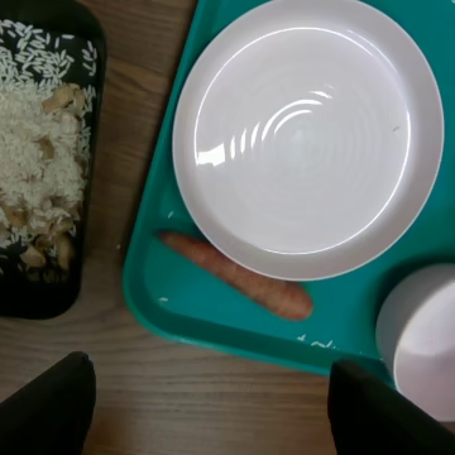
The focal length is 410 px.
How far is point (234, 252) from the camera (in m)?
0.286
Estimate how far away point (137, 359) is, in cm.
31.5
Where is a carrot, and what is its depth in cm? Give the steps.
Position in the image: (281, 296)
Opposite edges: (166, 245), (311, 310)
Span in the image = sqrt((311 - 166)^2 + (310 - 245)^2) = 159 px
Real span ≈ 11.4 cm
Distance = focal length * real span / span in the image = 410 * 11.4 / 159 = 29.4 cm
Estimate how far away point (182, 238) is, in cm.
28.4
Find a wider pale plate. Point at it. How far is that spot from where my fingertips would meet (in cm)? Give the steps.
Where the fingertips would meet: pixel (208, 374), depth ≈ 9.5 cm
Wider pale plate: pixel (309, 125), depth ≈ 28.6 cm
Ahead = object depth - fingertip depth = 28.6 - 9.5 = 19.1 cm
Right of the fingertips ≈ 6.8 cm
Down from the fingertips ≈ -10.6 cm
Straight-line distance = sqrt(ahead^2 + right^2 + down^2) = sqrt(19.1^2 + 6.8^2 + (-10.6)^2) = 22.9 cm
